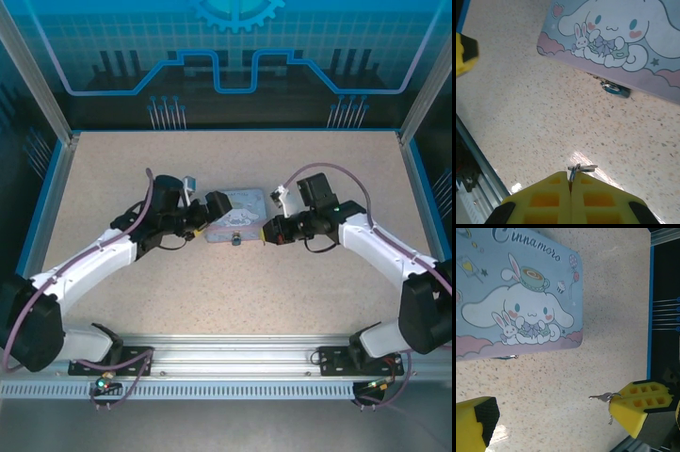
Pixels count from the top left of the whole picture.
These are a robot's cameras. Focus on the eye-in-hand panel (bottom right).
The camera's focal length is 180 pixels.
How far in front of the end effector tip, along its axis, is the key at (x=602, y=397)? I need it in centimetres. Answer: Around 8.7 cm
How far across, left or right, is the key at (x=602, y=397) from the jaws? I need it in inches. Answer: Right: 0.8 in
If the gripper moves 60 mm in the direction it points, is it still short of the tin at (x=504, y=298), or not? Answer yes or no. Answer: Yes
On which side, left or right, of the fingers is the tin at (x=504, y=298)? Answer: Left
